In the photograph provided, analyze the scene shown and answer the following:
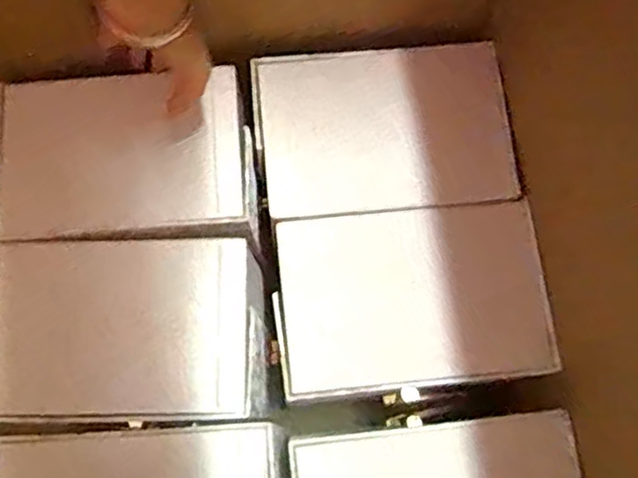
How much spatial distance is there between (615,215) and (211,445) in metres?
0.320

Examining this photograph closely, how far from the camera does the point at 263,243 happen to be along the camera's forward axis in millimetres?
503

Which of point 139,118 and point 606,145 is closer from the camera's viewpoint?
point 606,145

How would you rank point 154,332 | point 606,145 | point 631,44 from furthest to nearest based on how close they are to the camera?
point 154,332 > point 606,145 > point 631,44

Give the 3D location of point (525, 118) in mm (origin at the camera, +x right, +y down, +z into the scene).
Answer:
(153, -89, 516)

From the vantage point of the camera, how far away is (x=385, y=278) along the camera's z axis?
52.8cm

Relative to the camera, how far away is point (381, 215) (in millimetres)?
529

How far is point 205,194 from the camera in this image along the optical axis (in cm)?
51.7

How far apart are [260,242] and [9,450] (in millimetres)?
226

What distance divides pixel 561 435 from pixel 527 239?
138 millimetres

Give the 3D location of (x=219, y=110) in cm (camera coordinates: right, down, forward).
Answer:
(-7.7, -9.9, 53.0)

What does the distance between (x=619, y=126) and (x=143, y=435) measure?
38.1 centimetres

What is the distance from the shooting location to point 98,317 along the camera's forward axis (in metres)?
0.508

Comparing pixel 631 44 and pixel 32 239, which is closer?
pixel 631 44

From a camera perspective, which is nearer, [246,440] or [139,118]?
[246,440]

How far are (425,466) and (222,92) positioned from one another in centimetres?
31.3

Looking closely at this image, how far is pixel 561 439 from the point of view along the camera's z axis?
477 mm

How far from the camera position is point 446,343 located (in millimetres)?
509

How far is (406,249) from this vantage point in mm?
526

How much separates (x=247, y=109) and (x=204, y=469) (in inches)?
10.51

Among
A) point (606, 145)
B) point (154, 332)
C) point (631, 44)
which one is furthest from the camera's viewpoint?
point (154, 332)

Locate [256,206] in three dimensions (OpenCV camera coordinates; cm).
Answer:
(-4.7, -2.5, 51.1)

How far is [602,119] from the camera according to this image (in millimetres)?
458
